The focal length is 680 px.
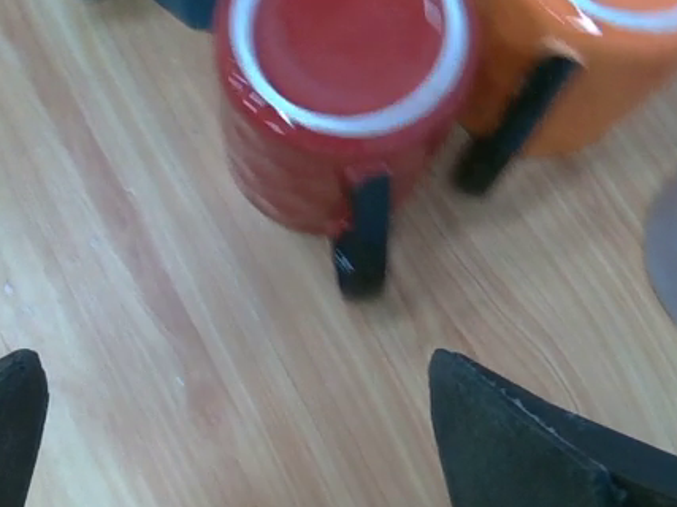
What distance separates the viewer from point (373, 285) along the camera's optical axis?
24.3cm

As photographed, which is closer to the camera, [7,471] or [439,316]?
[7,471]

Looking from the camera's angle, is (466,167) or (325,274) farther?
(325,274)

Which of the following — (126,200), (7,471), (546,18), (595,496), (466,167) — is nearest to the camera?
(595,496)

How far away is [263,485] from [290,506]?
13 mm

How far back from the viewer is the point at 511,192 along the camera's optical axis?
0.30 m

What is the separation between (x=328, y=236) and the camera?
282mm

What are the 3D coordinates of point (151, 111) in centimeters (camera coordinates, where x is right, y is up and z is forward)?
(-8.1, 6.1, 29.0)

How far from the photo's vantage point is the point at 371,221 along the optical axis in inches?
8.76

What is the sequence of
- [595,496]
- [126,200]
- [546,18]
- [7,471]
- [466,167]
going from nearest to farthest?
[595,496], [7,471], [546,18], [466,167], [126,200]

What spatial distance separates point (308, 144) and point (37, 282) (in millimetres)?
139

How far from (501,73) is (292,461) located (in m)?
0.16

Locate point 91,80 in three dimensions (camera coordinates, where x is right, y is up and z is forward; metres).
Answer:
(-0.109, 0.076, 0.291)

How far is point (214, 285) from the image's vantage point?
0.28 metres

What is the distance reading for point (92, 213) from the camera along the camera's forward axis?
278 mm

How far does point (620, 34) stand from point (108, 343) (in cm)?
21.0

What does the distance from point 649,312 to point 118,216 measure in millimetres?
220

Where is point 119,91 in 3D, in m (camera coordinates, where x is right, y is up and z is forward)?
(-0.096, 0.071, 0.291)

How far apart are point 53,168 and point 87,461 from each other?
12.4 cm

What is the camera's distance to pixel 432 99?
20.9cm

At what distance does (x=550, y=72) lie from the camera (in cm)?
22.8

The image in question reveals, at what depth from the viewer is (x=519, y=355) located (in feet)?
0.93

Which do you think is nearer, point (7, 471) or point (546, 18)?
point (7, 471)
